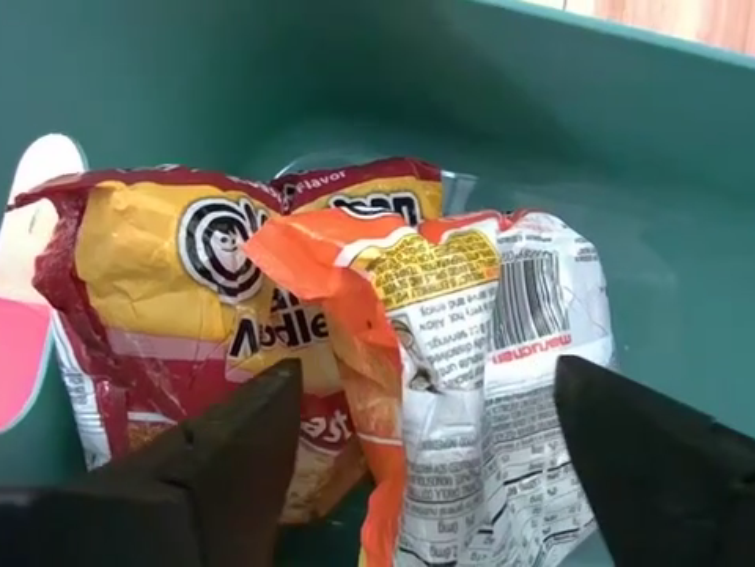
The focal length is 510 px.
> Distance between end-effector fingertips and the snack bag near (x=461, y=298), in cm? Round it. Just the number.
2
